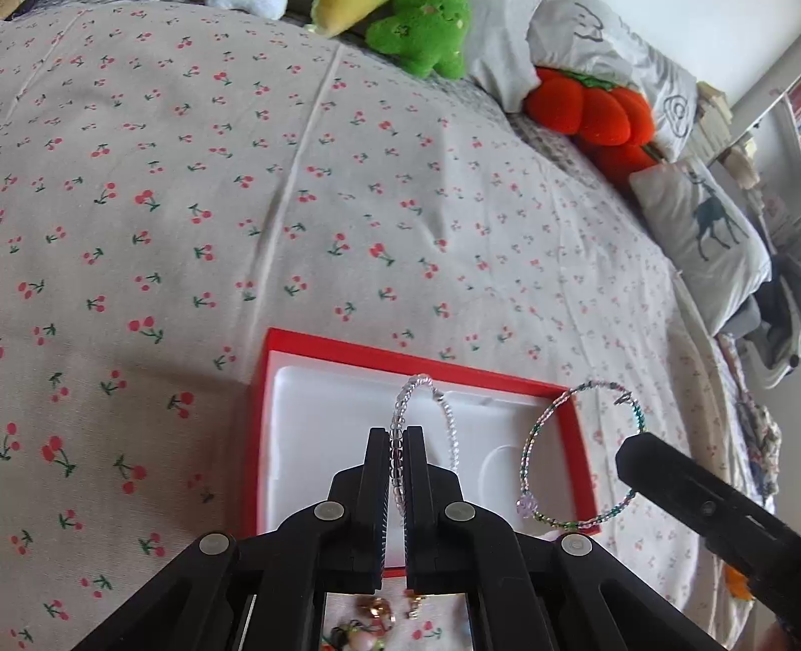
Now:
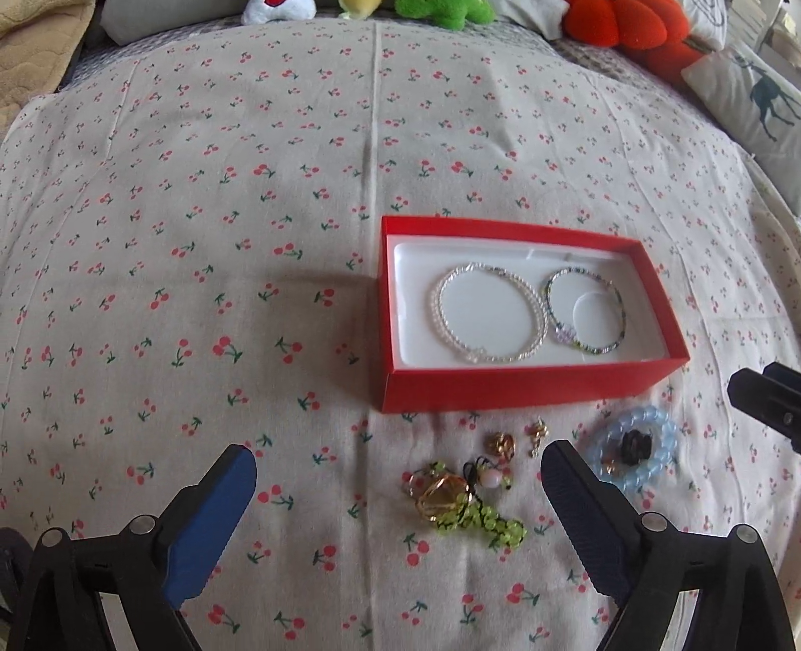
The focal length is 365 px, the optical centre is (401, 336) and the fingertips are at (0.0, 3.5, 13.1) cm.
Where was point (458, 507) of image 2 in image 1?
out of view
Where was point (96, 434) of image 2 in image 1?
out of view
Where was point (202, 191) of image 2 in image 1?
[72, 207]
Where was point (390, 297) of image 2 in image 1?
[261, 449]
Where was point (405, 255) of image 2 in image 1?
[290, 382]
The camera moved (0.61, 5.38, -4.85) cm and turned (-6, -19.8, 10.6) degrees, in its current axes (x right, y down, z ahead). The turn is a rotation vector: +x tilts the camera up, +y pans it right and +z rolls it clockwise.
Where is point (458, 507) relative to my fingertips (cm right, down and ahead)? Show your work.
Match in image 1: out of view, so can't triangulate
Depth by eye ≈ 17.3 cm
Right of the camera ≈ 3.0 cm
Down from the camera ≈ 8.9 cm
From the fingertips = (right, down, depth) − fingertips = (3.0, 8.9, 17.3) − (0.0, 3.5, 13.1) = (3.0, 5.4, 4.2) cm
Between the fingers? no
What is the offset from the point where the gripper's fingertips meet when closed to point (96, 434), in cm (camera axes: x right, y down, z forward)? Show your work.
Match in image 1: out of view, so can't triangulate
Depth by eye ≈ 16.3 cm
Right of the camera ≈ -19.2 cm
Down from the camera ≈ 6.2 cm
From the fingertips = (right, down, depth) − fingertips = (-19.2, 6.2, 16.3) − (0.0, 3.5, 13.1) = (-19.2, 2.7, 3.2) cm
Between the fingers? no
